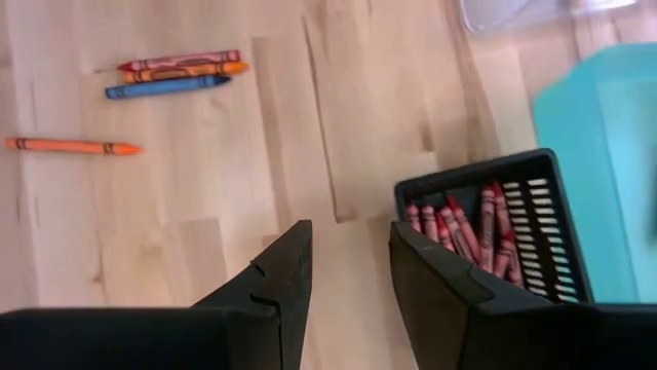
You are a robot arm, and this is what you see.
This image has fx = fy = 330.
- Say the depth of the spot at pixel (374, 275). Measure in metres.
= 0.26
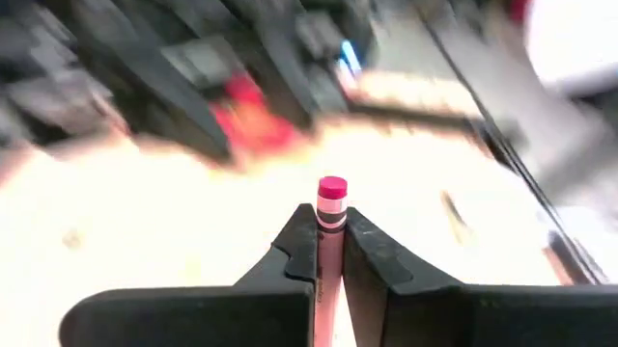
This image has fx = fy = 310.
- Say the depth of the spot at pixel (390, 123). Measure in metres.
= 0.60
